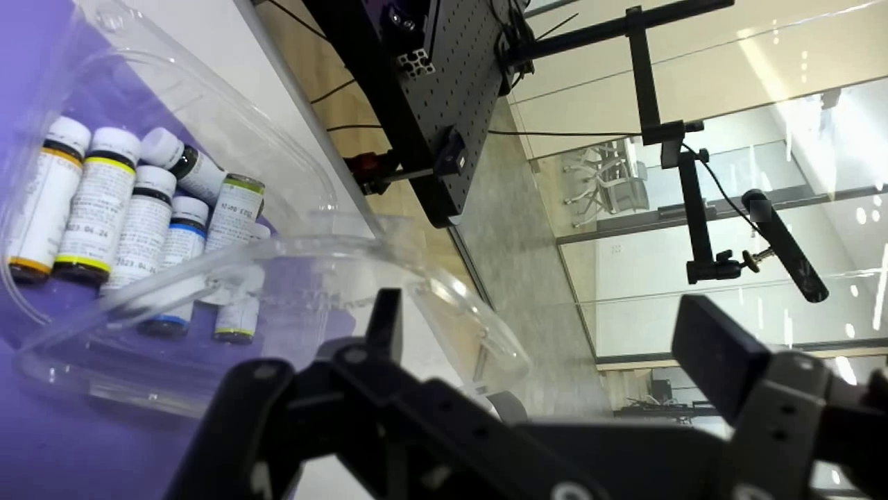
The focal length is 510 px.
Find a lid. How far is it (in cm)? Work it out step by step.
Pixel: (161, 144)
Opposite edges: (156, 164), (167, 130)
Size in pixels = √((167 - 156)² + (164 - 130)²) = 36 px
Physical size ≈ 2.1 cm
Distance from the camera = focal length · physical size / size in pixels = 510 · 2.1 / 36 = 29.8 cm
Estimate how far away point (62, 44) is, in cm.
26.4
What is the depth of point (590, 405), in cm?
506.6
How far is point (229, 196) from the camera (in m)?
0.308
